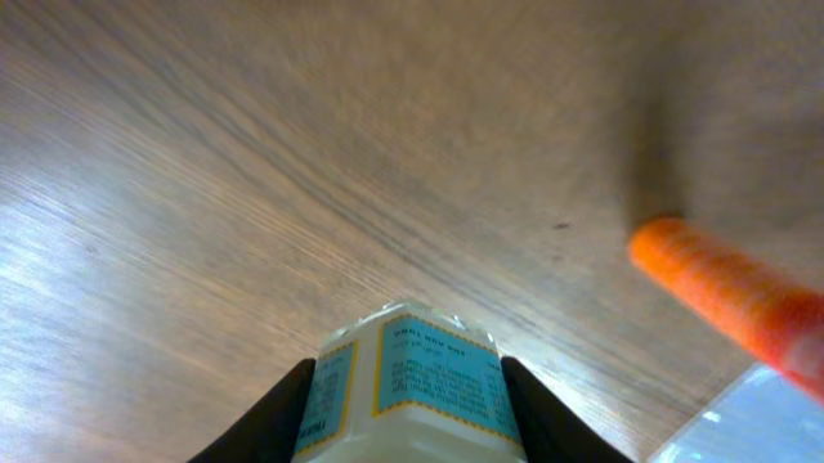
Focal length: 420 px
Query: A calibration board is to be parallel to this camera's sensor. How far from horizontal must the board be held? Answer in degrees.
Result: about 20°
